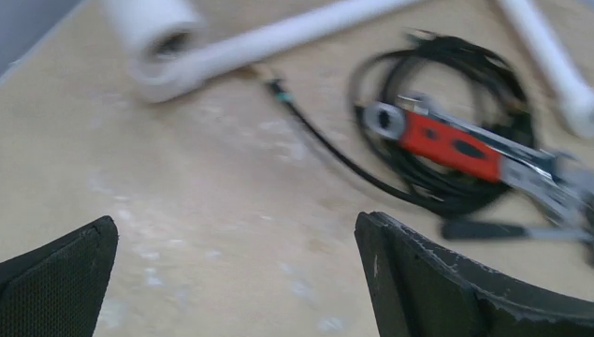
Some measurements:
* **the spot at (142, 51) depth:** 18.5 centimeters
* **dist the spot at (527, 237) to the spot at (245, 128):** 27.7 centimeters
* **camera-to-spot at (392, 144) distance:** 35.3 centimeters
